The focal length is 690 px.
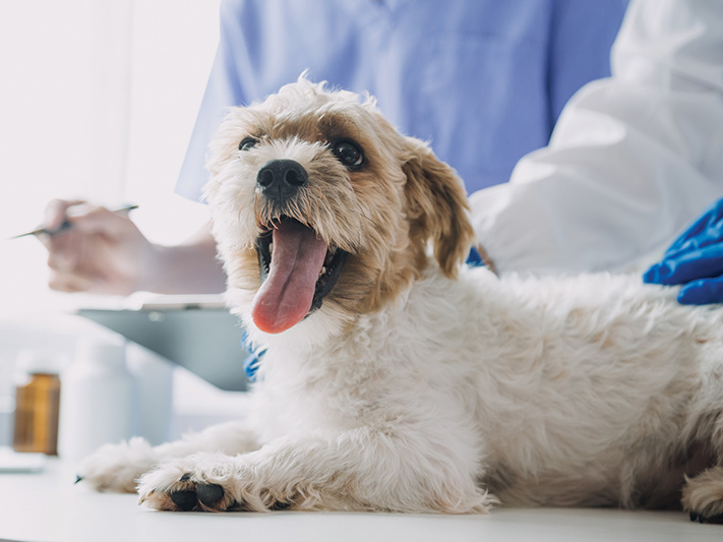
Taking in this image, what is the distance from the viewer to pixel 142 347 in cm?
223

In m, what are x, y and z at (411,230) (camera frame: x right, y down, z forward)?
(0.11, -0.09, 1.48)

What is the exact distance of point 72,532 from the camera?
81cm

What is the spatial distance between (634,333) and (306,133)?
2.62ft

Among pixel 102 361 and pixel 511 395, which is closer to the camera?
pixel 511 395

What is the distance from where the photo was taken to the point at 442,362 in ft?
4.46

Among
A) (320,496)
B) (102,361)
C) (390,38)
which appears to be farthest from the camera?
(390,38)

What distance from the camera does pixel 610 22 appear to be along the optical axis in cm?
264

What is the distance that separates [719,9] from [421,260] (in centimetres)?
148

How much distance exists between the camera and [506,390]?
1.41 meters

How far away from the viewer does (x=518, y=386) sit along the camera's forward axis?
4.61ft

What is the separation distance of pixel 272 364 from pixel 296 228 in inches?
13.0

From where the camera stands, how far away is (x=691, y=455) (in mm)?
1445

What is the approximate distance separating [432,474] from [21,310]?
8.25ft

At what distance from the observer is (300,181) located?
1.21 meters

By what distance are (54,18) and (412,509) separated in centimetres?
267

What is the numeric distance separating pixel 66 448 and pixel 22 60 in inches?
63.0

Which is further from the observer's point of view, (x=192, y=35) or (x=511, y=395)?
(x=192, y=35)

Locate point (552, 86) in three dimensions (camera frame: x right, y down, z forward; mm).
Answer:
(742, -714, 2678)

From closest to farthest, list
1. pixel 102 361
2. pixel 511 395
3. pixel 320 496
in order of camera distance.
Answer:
pixel 320 496 < pixel 511 395 < pixel 102 361

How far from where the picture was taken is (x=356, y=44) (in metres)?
2.59

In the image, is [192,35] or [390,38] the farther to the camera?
[192,35]

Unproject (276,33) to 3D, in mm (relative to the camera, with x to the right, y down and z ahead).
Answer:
(-320, -893, 2614)
